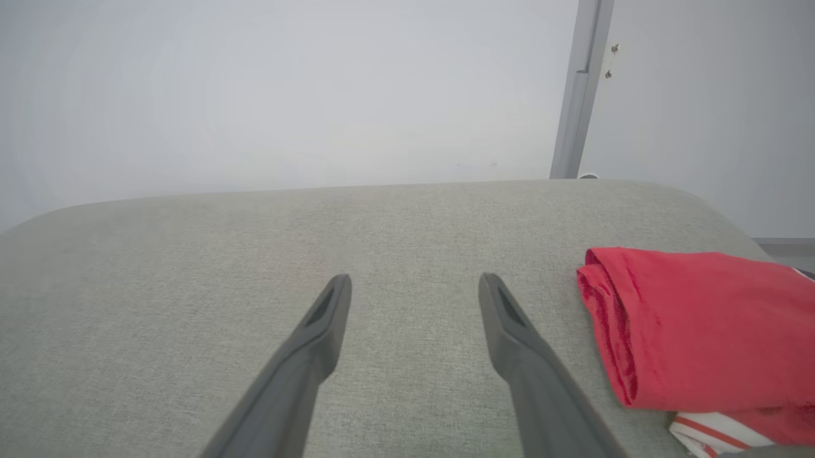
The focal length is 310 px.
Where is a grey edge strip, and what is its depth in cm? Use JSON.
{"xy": [593, 23], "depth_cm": 47.0}
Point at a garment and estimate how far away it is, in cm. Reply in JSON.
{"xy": [703, 315], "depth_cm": 17.9}
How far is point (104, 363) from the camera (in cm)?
23.3
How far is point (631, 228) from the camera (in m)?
0.300
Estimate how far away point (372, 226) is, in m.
0.334
